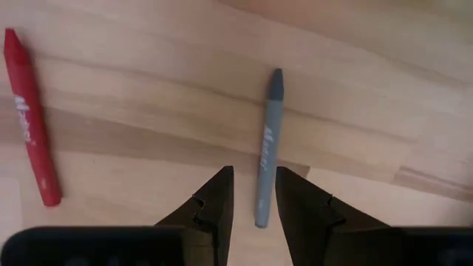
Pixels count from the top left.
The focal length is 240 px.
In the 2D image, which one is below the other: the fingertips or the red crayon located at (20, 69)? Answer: The fingertips.
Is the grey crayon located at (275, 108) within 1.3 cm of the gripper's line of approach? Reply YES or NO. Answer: NO.
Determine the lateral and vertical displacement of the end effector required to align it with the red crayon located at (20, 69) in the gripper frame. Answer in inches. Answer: 4.2 in to the left, then 1.8 in up.
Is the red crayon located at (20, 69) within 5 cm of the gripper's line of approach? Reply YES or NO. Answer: NO.
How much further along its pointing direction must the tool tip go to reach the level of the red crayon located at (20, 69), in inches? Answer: About 0.5 in.
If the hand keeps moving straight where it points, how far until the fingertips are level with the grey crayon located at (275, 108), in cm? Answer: About 1.9 cm.
